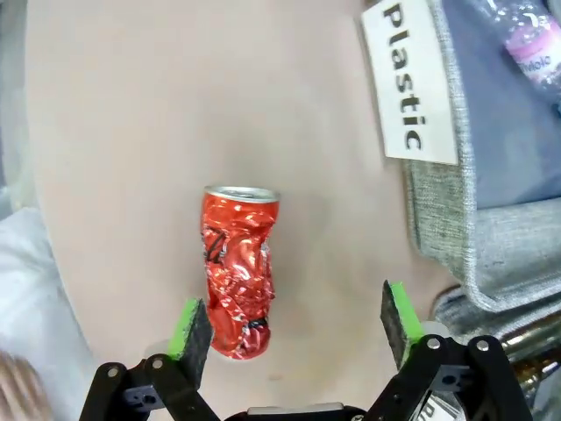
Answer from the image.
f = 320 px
- the crushed red can_width: 1.7 in
